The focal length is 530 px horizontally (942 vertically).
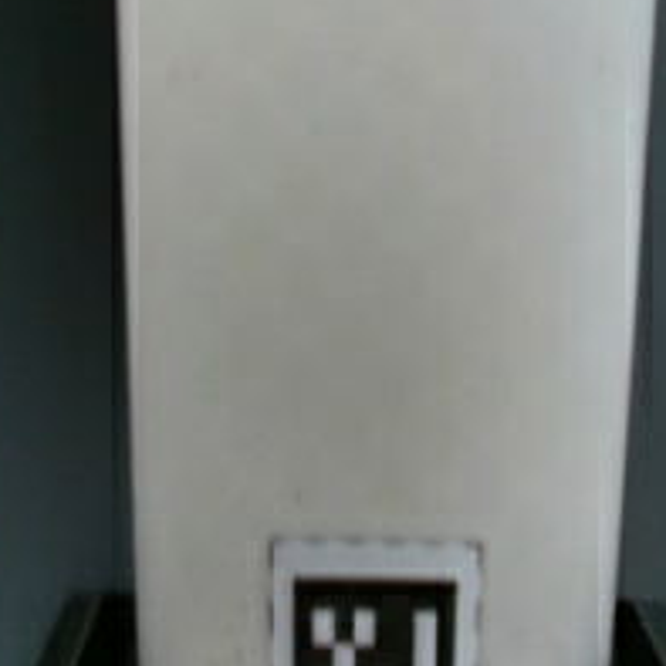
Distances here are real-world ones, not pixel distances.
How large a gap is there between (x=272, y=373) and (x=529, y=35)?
3.7cm

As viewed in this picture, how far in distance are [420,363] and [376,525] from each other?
13 mm

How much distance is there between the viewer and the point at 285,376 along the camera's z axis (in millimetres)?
64

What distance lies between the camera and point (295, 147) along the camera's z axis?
62mm

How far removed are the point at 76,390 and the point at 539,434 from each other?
90 mm

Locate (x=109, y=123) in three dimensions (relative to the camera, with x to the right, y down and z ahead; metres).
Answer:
(-0.044, -0.023, 0.105)

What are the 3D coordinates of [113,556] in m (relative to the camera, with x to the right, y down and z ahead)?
(-0.047, 0.027, 0.113)

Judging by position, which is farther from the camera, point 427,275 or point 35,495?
point 35,495

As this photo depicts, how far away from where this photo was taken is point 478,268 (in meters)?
0.063

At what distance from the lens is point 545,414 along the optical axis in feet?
0.214

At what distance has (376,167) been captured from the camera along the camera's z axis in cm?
6.2

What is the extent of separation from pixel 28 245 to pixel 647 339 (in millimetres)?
127

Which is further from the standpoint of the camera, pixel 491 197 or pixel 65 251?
pixel 65 251

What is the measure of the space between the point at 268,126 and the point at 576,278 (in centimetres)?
3.8

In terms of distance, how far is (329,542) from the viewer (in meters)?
0.066

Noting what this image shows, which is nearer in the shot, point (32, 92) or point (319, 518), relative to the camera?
point (319, 518)

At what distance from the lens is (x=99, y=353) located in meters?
0.110

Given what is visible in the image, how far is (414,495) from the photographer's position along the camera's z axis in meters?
0.066

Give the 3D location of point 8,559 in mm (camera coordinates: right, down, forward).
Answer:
(-69, 27, 114)

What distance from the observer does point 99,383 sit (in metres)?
0.110
